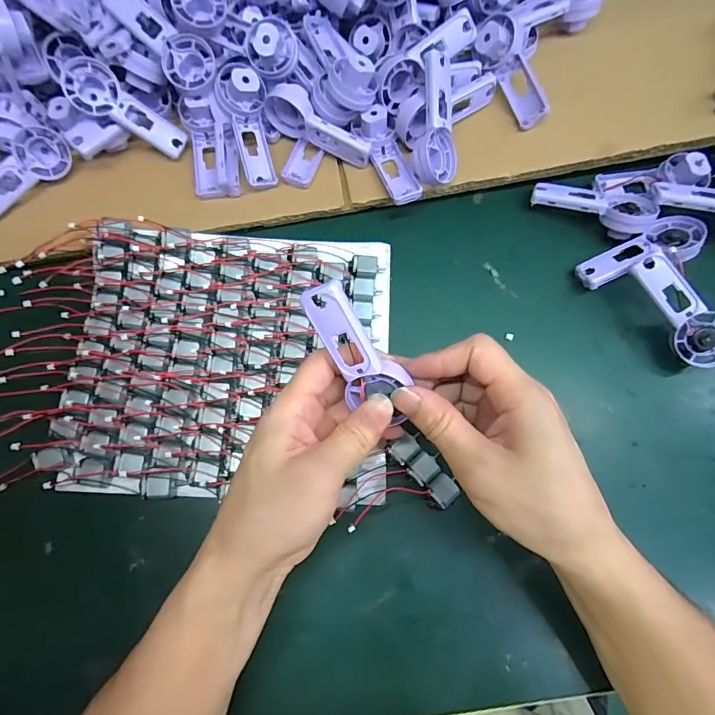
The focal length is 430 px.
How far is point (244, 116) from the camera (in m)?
0.338
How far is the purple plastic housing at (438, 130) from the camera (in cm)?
33.9
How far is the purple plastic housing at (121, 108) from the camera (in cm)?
35.5
